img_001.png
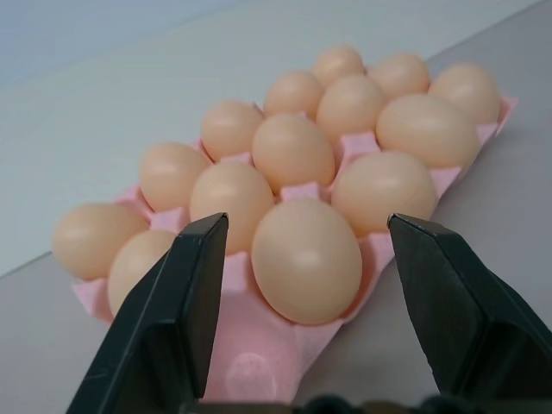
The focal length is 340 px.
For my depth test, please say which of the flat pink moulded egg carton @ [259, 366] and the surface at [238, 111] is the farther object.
It would be the surface at [238, 111].
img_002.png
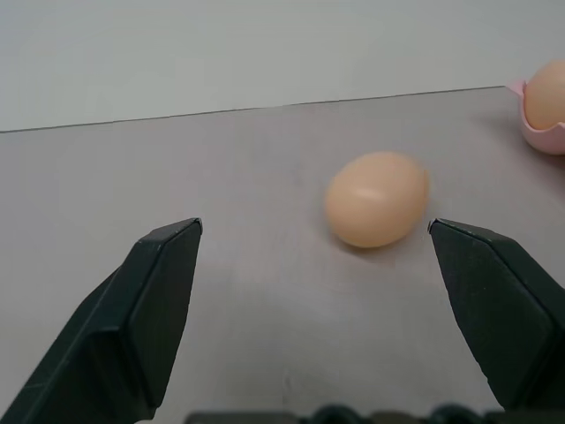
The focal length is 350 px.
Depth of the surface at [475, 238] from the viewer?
It's 0.082m away.
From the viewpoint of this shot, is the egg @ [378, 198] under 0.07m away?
No.
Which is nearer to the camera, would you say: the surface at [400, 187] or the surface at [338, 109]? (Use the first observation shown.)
The surface at [400, 187], I think.
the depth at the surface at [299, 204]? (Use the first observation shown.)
0.128m.
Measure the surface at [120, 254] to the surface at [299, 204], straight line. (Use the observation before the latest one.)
Around 0.073m.
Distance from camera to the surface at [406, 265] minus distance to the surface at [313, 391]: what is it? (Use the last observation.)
About 0.033m further away.
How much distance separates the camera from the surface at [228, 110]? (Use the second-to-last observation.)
Roughly 0.194m from the viewpoint.
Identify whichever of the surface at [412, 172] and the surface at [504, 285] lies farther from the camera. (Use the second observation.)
Looks like the surface at [412, 172].
